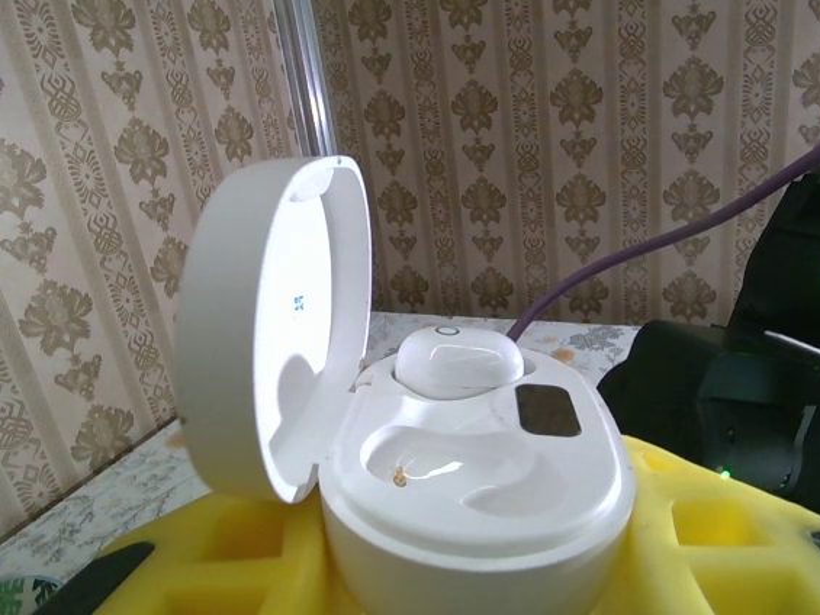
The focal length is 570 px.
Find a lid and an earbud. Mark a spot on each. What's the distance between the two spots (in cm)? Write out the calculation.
Lid: at (237, 338), depth ~ 5.0 cm
Earbud: at (443, 361), depth ~ 8.8 cm
Difference across the image ~ 1.9 cm
Depth difference = 8.8 - 5.0 = 3.8 cm
Straight-line distance = sqrt(difference across the image**2 + depth difference**2) = sqrt(1.9**2 + 3.8**2) = 4.2 cm
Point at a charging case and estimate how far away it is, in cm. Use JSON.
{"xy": [485, 502], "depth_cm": 6.2}
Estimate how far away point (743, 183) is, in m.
0.690
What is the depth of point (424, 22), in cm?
76.5
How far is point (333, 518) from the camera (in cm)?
6.1
